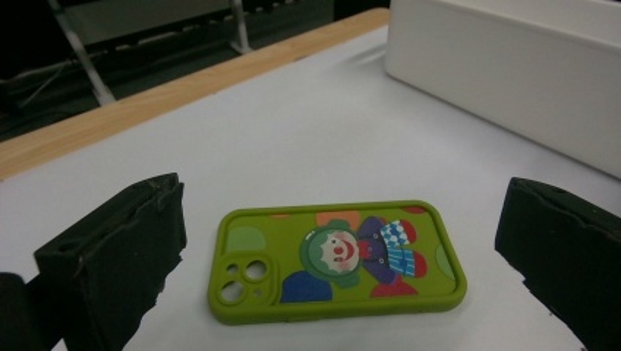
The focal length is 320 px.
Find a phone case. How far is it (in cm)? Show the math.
Location: (324, 261)
Opposite edges: (212, 268), (454, 254)
Apparent size = √((454 - 212)² + (268 - 254)²) = 242 px
Actual size ≈ 14.8 cm
Distance from the camera = focal length × actual size / apparent size = 320 × 14.8 / 242 = 19.6 cm
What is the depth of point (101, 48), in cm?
173.8
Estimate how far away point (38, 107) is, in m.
1.436
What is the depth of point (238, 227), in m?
0.212
